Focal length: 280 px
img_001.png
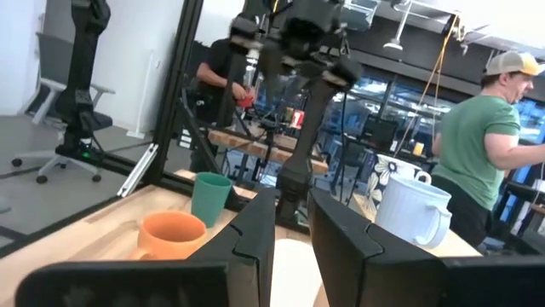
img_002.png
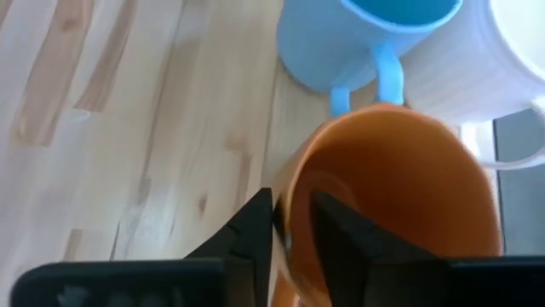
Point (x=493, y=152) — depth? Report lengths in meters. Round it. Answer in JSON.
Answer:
{"value_m": 0.23}
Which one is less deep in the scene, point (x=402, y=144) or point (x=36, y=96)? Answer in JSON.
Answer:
{"value": "point (x=402, y=144)"}
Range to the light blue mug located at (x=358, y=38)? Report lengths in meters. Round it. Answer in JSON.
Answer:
{"value_m": 0.14}
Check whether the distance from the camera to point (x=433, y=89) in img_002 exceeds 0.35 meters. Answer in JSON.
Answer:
{"value": false}
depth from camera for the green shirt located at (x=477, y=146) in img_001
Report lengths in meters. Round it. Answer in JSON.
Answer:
{"value_m": 1.29}
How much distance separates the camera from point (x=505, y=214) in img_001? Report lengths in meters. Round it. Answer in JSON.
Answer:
{"value_m": 3.47}
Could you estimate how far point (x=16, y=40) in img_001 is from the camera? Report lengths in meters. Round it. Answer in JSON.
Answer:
{"value_m": 2.94}
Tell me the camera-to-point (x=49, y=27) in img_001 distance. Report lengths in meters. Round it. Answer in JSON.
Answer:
{"value_m": 3.00}
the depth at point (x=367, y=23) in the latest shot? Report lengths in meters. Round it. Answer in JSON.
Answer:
{"value_m": 0.13}
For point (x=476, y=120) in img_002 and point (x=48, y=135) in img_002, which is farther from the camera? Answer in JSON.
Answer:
{"value": "point (x=48, y=135) in img_002"}
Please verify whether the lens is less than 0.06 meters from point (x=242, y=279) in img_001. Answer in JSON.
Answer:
{"value": true}
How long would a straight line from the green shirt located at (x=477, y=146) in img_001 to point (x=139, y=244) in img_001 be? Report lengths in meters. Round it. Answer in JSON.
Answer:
{"value_m": 1.49}
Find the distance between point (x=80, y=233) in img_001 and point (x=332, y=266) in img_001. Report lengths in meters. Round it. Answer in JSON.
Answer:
{"value_m": 0.51}
